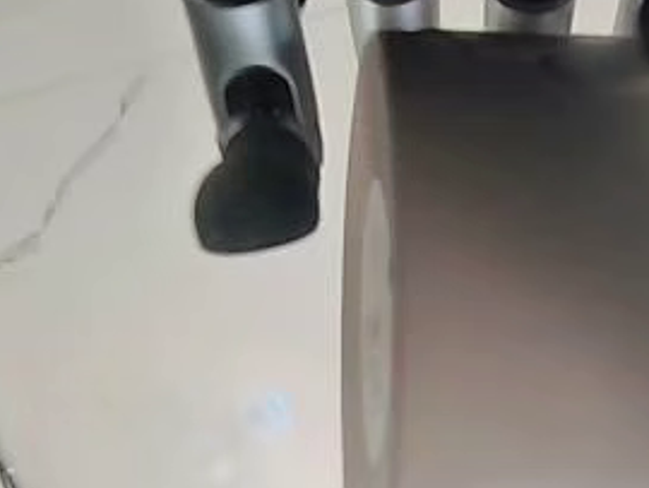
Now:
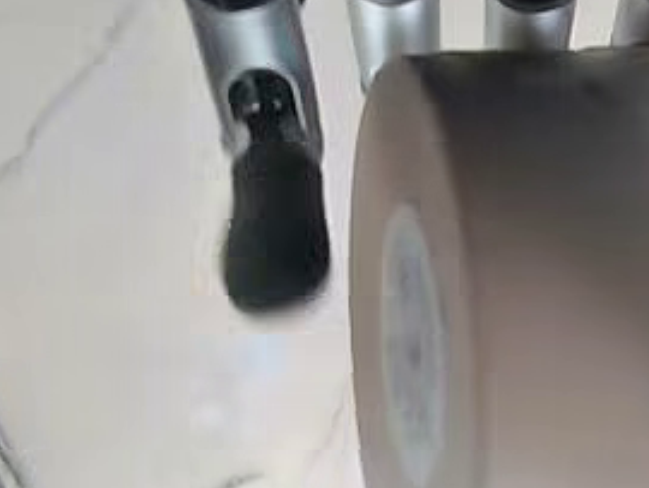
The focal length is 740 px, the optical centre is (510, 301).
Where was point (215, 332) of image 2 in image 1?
[232, 391]
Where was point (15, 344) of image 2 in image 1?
[39, 414]
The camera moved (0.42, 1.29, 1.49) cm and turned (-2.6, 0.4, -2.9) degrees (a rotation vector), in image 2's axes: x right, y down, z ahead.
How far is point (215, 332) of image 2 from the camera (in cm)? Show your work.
Match in image 1: (232, 391)
Lens distortion: small
With the camera's turn undone = (232, 391) rotated by (2.6, -0.4, 2.9) degrees = (224, 343)
Parallax in y = 343 − 332 = 11 px
Pixels from centre = 343 − 301 = 42 px
Depth = (focal length × move down − pixels from centre × move ahead) / parallax = (740 × 1.29 − 42 × 1.49) / 11 = (954.6 − 62.58) / 11 = 892.02 / 11 = 81.1 cm
